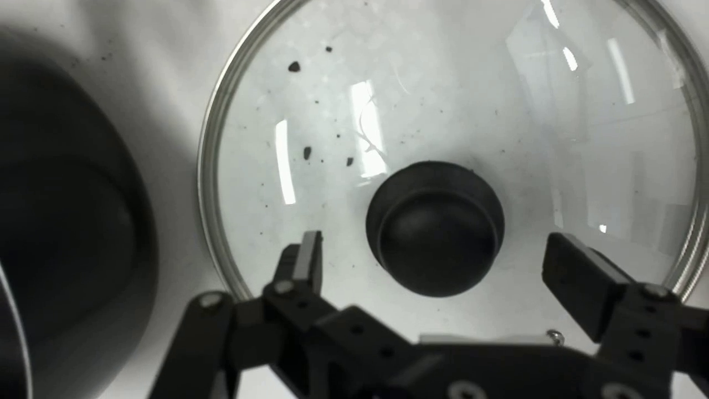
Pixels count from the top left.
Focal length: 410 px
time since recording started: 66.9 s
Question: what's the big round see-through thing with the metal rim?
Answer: it's a glass lid, like one for a pot or pan.

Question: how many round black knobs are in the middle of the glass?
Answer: just one

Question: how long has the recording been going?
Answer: it's been going for 66.9 seconds.

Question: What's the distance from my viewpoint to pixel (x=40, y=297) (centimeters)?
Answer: 14.9 centimeters

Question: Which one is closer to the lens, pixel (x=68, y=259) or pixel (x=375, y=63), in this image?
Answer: pixel (x=68, y=259)

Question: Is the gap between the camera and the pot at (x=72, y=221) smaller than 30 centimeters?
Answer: yes

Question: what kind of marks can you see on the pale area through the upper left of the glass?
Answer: there are a few small dark specks scattered around there.

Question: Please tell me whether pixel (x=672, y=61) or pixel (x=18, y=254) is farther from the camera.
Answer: pixel (x=672, y=61)

